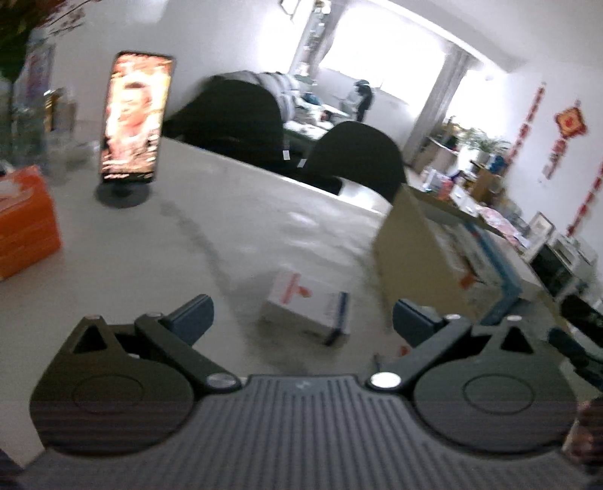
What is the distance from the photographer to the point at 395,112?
4301 millimetres

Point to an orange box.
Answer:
(26, 234)

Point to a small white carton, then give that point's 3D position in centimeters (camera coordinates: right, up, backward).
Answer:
[307, 307], at (0.4, -7.0, -26.0)

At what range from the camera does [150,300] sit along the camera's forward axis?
0.753 feet

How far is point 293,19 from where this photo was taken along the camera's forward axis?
2186 millimetres

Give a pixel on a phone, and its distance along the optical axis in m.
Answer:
(134,117), 0.263 m

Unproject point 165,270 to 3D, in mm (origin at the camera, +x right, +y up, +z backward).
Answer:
(-144, -39, -267)

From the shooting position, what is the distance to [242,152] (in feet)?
3.70

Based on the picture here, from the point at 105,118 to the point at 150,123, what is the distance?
58mm

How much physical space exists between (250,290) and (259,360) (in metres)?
0.08

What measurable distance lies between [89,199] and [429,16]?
4.02m

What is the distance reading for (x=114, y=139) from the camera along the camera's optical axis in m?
0.26

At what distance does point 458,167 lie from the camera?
11.473ft

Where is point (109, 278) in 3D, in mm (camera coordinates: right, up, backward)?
(-190, -44, -225)

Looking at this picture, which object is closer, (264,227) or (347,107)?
(264,227)

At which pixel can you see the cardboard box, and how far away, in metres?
(418, 256), 0.304 metres

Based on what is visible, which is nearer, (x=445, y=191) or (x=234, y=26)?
(x=234, y=26)

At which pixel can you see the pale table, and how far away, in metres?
[158,264], 0.269 metres

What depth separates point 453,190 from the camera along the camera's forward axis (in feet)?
10.70

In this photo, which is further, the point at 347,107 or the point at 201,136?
the point at 347,107

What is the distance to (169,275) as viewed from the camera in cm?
26.3

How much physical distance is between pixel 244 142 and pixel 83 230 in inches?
36.81
